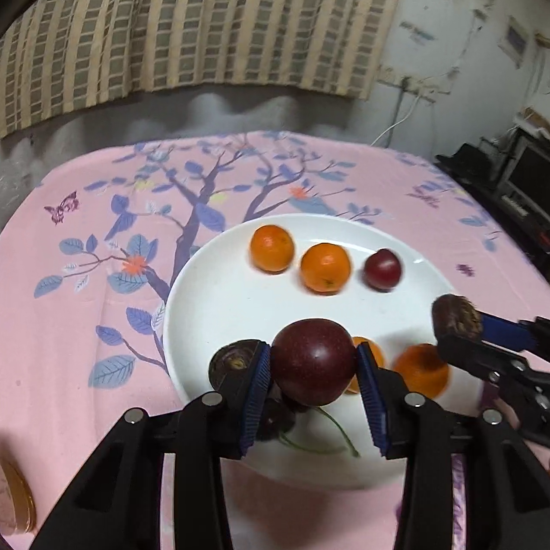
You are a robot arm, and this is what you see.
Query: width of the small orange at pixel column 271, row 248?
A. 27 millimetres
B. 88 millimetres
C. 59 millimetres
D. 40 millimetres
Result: D.
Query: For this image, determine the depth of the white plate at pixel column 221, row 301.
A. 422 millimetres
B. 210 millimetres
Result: B.
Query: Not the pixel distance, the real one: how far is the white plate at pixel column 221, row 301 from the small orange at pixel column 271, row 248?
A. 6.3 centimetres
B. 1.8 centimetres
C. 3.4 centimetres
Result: A.
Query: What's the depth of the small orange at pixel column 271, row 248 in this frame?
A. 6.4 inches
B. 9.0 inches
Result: B.
